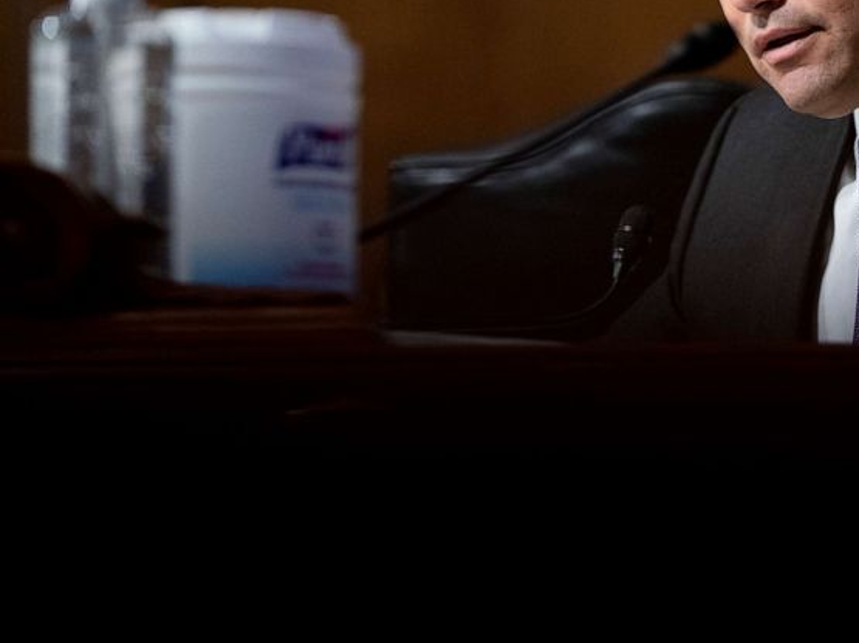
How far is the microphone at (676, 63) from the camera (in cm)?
338.5
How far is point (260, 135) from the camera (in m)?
3.396
